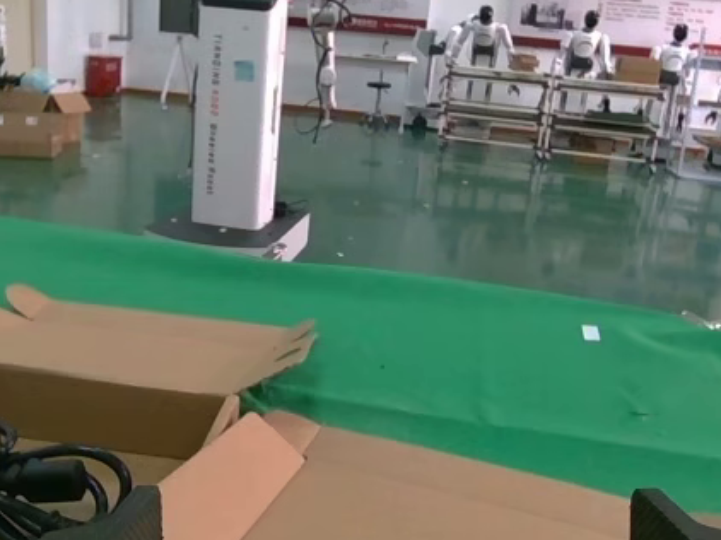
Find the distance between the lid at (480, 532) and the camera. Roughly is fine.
0.4 meters.

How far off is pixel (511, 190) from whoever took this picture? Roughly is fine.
4.8 meters.

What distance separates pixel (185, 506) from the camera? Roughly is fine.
0.3 meters.

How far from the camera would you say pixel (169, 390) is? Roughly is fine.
0.4 meters.

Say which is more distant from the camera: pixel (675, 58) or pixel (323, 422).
Pixel (675, 58).

